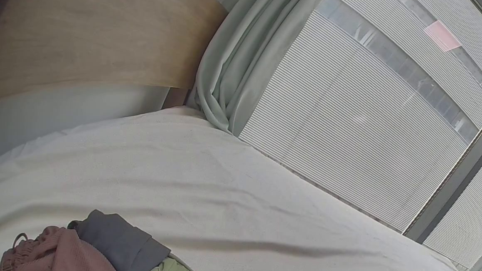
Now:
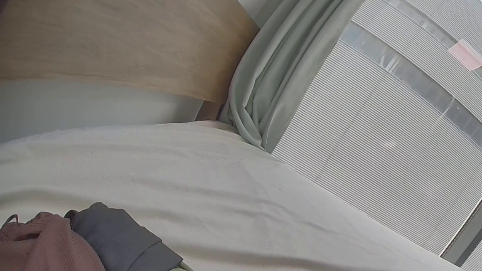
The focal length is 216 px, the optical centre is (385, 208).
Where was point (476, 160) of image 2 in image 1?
[446, 137]
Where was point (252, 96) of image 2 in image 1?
[219, 81]
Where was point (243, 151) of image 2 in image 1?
[211, 138]
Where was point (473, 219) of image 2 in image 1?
[438, 195]
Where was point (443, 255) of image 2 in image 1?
[407, 231]
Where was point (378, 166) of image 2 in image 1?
[345, 145]
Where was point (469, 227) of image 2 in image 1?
[434, 203]
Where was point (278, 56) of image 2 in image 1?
[244, 39]
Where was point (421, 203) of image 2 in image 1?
[387, 180]
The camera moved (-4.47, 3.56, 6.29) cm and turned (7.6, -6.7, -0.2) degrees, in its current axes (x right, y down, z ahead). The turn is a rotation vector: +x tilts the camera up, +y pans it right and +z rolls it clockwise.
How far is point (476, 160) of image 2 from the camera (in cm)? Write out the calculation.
Same point in image 1: (446, 137)
Lens distortion: too large to triangulate
Estimated depth: about 132.1 cm
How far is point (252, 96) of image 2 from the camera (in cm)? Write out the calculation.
Same point in image 1: (219, 81)
Lens distortion: too large to triangulate
Estimated depth: about 79.4 cm
